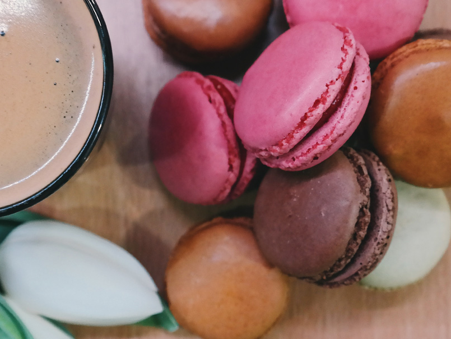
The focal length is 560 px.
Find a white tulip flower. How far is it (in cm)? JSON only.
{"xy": [75, 275], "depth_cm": 18.1}
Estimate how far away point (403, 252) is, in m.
0.182
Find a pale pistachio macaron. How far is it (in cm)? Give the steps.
Position in the image: (414, 238)
Opposite edges: (390, 289), (437, 189)
Size in the image = √((437 - 390)² + (289 - 189)²) = 110 px
True size ≈ 3.6 cm
Depth = focal length × true size / size in the image = 560 × 3.6 / 110 = 18.3 cm
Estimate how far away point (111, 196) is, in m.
0.193
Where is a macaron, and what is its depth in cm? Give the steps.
Position in the image: (303, 96)
Opposite edges: (261, 160), (348, 28)
Size in the image = √((348 - 261)² + (160 - 28)²) = 158 px
True size ≈ 4.2 cm
Depth = focal length × true size / size in the image = 560 × 4.2 / 158 = 14.9 cm
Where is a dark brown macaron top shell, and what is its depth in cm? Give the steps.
Position in the image: (326, 219)
Opposite edges: (260, 247), (394, 189)
Size in the image = √((394 - 260)² + (247 - 189)²) = 146 px
True size ≈ 4.2 cm
Depth = focal length × true size / size in the image = 560 × 4.2 / 146 = 16.1 cm
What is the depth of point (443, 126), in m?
0.160
